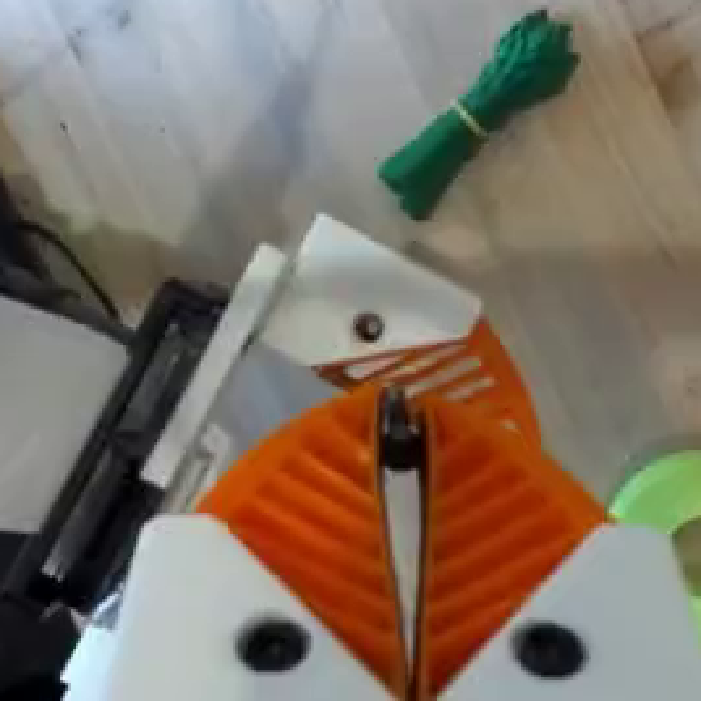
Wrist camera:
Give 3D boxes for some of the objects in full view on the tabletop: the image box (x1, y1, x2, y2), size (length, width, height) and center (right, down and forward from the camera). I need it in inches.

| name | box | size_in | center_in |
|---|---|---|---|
| green yarn bundle | [379, 10, 578, 220] | [3.8, 1.2, 1.1] | [2.2, -3.9, 16.2] |

